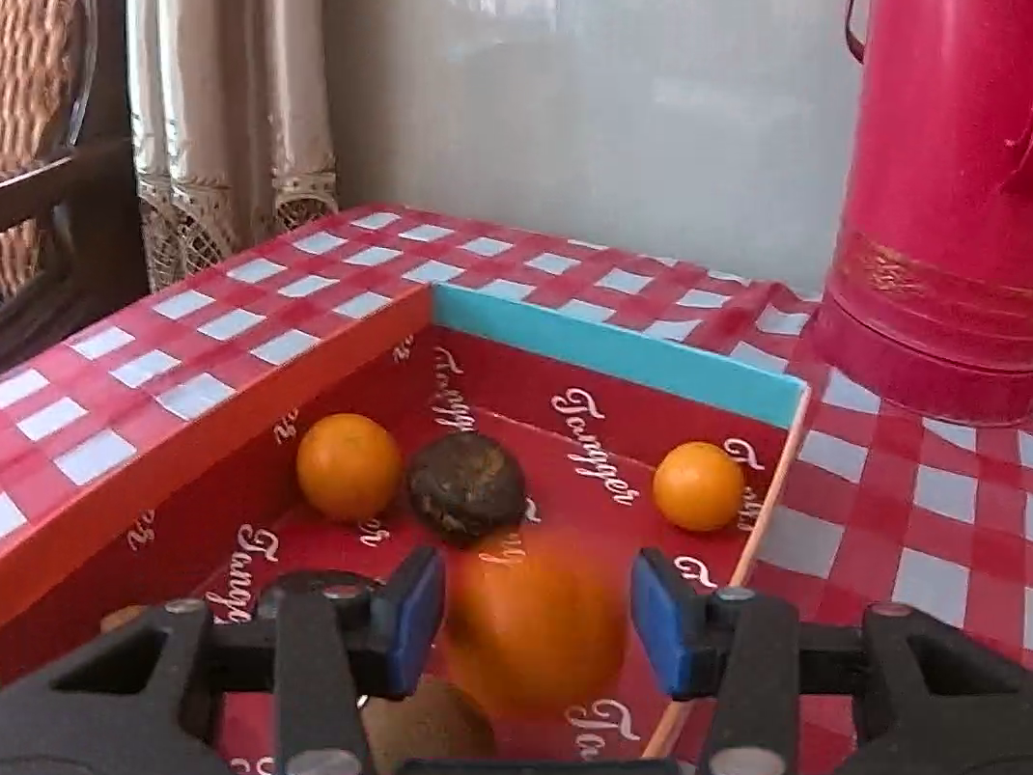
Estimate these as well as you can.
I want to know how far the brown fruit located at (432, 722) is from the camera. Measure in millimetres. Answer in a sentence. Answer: The camera is separated from the brown fruit located at (432, 722) by 138 mm.
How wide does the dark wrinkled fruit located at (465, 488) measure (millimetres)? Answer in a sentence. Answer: For the dark wrinkled fruit located at (465, 488), the width is 41 mm.
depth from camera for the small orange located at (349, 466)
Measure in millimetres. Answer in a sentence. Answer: From where the picture was taken, the small orange located at (349, 466) is about 241 mm away.
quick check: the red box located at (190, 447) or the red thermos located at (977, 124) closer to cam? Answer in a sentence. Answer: In this photo, of the red box located at (190, 447) and the red thermos located at (977, 124), the one closer to the camera is the red box.
